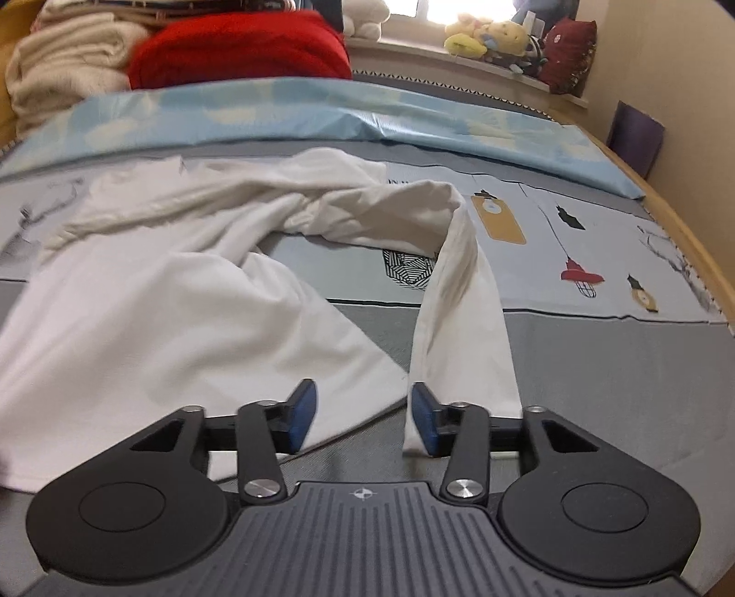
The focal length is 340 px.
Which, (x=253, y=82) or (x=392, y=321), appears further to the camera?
(x=253, y=82)

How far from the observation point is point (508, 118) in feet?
2.471

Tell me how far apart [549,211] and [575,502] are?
1.902 ft

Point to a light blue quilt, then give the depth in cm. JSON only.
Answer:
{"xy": [321, 115], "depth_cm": 59.3}

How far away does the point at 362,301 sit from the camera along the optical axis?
0.328m

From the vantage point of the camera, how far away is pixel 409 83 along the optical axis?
40.10 inches

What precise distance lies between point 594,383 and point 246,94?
0.823m

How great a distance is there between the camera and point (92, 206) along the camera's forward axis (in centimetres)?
39.7

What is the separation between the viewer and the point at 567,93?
39.72 inches

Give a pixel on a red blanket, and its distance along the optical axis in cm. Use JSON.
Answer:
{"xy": [239, 50], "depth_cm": 58.2}

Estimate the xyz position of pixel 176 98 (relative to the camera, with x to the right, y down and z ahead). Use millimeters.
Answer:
(-440, -504, 617)

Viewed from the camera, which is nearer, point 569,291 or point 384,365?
point 384,365

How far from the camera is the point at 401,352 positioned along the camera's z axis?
0.959 feet

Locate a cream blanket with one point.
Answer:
(69, 60)

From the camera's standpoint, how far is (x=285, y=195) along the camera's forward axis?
39.6 cm

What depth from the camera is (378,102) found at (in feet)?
2.222

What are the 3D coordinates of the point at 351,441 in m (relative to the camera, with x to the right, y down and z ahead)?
(-0.007, 0.093, 0.234)

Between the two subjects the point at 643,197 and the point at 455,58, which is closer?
the point at 643,197

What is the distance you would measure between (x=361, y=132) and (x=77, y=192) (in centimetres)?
54.0

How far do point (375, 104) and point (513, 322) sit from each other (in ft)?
1.954
